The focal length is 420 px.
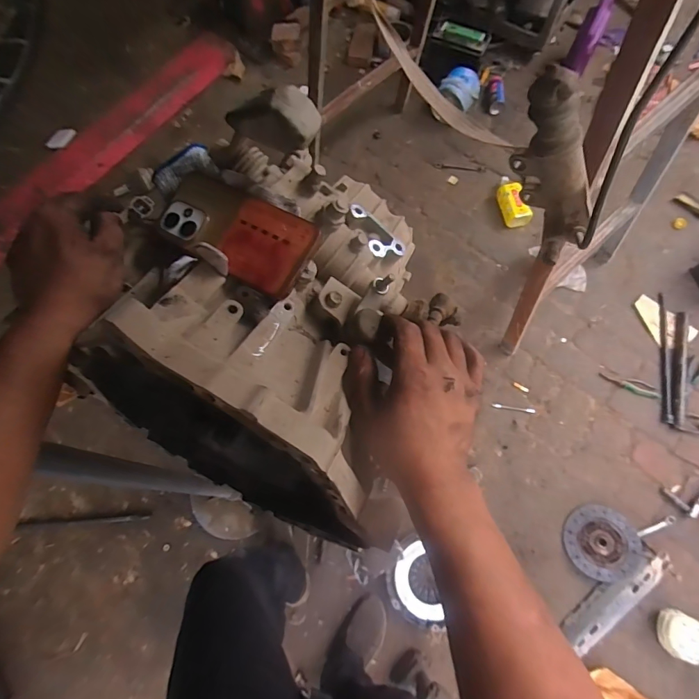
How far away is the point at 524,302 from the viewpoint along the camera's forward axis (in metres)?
1.19

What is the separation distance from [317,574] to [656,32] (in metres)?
1.42

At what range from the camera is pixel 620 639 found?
1.19 meters

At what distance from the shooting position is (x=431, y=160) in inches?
71.08

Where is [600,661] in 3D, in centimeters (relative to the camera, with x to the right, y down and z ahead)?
(71.7, 89.0, 119.5)

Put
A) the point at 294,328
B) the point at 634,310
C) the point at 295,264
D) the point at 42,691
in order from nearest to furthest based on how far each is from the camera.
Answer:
1. the point at 295,264
2. the point at 294,328
3. the point at 42,691
4. the point at 634,310

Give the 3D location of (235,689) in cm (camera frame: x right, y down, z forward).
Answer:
(-15.5, 46.4, 57.1)

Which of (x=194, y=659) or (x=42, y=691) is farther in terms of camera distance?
(x=42, y=691)

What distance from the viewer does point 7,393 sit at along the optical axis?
0.31m

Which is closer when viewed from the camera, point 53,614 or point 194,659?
point 194,659

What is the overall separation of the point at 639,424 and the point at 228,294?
1.48m

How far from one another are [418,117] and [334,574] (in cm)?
184.4

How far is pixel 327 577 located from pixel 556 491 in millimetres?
769

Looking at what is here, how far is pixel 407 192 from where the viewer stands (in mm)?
1679

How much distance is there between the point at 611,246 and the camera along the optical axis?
1.42 metres

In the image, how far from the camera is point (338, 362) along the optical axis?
381 mm

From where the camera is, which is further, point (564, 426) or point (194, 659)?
point (564, 426)

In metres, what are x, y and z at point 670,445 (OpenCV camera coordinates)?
(1.026, 0.307, 1.336)

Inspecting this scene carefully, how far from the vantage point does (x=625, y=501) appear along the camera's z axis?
130.4cm

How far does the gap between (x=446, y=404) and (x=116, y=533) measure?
1.33m

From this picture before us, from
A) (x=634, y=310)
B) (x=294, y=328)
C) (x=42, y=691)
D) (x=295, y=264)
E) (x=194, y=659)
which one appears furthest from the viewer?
(x=634, y=310)

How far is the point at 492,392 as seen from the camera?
1.43 meters

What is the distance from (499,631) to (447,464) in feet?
0.38
